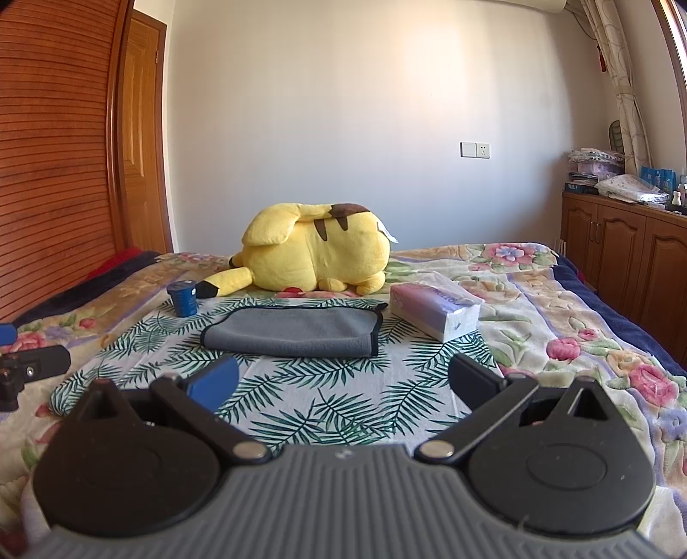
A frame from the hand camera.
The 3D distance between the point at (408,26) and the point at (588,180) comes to 1.28m.
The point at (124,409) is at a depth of 0.06m.
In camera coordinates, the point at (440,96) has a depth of 1.45m.
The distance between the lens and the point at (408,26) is 1.32m.
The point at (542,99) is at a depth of 1.34m.
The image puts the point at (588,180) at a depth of 1.24m.
